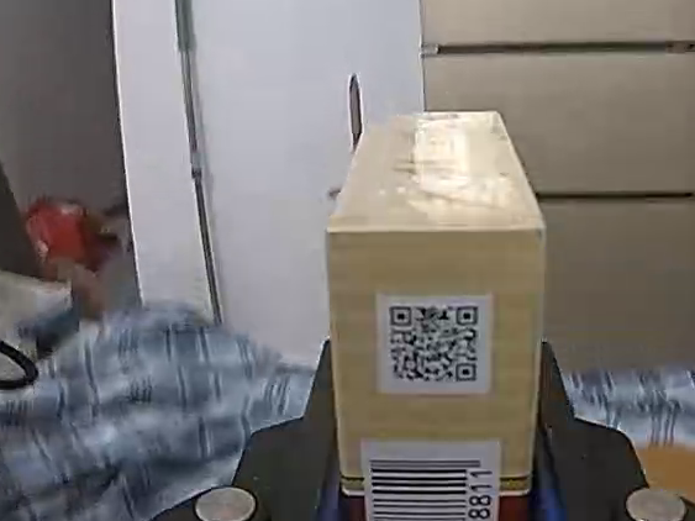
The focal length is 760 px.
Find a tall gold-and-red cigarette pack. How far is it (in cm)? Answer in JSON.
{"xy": [438, 226], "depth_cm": 7.7}
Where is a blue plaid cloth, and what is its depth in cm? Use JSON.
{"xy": [143, 410], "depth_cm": 50.3}
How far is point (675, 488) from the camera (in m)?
0.409
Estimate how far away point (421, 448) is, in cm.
8.1
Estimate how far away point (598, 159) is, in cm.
123.8
